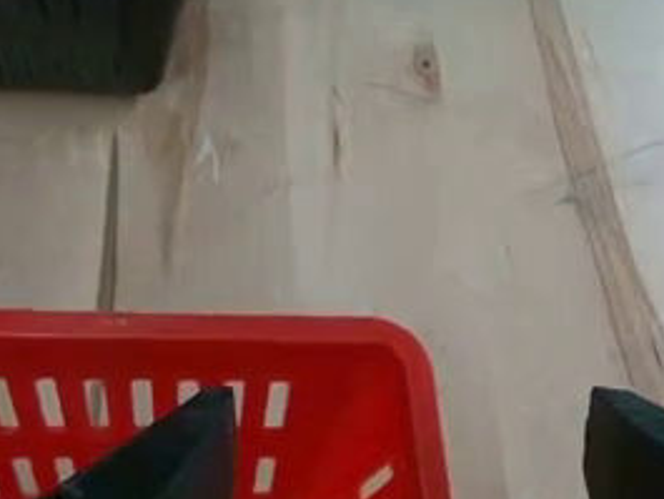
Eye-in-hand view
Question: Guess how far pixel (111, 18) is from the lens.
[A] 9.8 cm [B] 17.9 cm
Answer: [B]

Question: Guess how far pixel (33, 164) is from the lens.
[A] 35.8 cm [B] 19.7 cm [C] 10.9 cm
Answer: [B]

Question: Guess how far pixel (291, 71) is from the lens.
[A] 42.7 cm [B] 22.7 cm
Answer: [B]

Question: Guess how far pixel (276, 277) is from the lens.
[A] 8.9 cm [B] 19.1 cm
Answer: [B]

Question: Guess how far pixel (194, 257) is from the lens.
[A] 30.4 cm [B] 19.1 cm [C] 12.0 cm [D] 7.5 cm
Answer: [B]

